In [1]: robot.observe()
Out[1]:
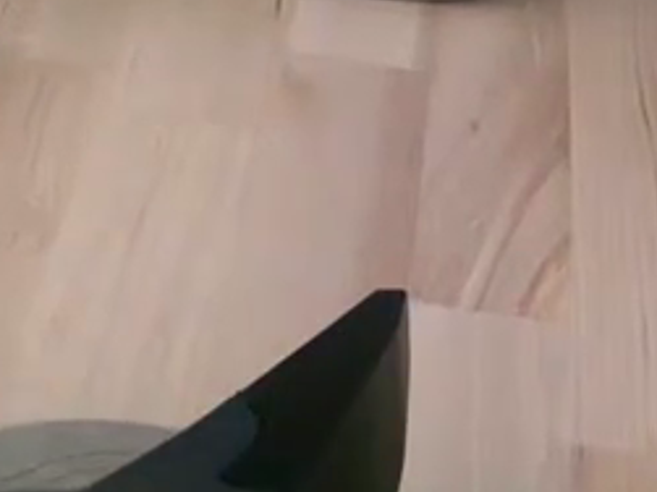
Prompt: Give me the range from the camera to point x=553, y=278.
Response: Around 9.4 in.

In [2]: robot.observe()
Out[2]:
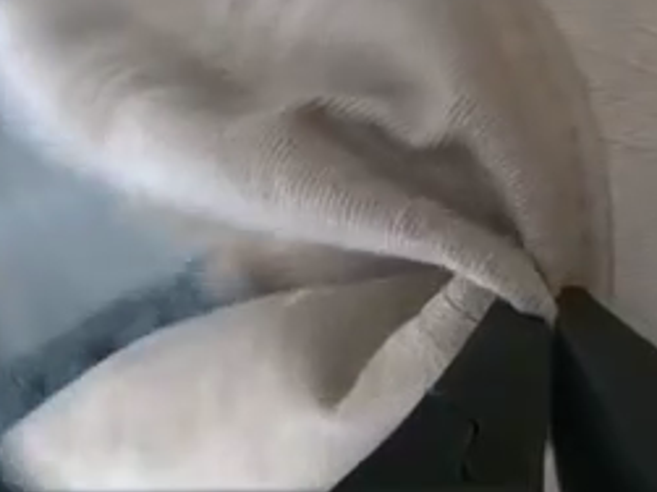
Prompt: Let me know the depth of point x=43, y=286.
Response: I'd estimate 136.0 in.

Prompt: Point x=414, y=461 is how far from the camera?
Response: Depth: 2.6 in.

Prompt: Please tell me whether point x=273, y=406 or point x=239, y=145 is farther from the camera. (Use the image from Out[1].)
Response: My answer is point x=239, y=145.

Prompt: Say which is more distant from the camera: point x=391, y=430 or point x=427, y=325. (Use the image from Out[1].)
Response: Looks like point x=427, y=325.

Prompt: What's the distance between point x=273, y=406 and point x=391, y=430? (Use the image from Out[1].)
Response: ~0.9 in

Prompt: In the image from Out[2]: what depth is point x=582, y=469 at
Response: Roughly 3.2 in from the viewpoint.

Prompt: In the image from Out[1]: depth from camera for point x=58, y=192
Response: Looks like 9.6 in.

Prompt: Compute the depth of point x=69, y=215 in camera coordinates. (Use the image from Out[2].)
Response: About 117.8 in.

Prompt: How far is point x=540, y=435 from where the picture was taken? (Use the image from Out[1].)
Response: Roughly 8.7 in.

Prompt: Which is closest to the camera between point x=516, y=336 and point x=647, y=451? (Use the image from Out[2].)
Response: Point x=647, y=451, it seems.

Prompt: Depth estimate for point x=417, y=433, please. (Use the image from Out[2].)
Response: It's 2.7 in away.

